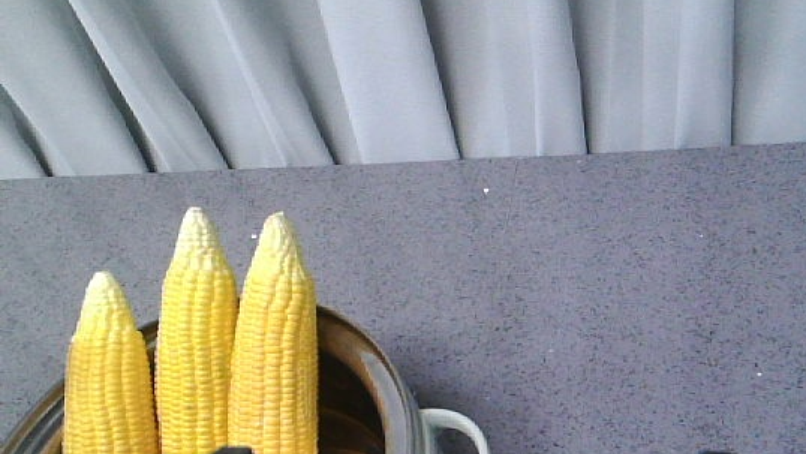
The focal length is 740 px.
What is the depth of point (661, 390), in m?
0.519
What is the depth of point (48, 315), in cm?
68.2
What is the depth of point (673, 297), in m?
0.571
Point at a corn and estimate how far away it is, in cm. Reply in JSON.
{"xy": [274, 378], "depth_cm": 39.6}
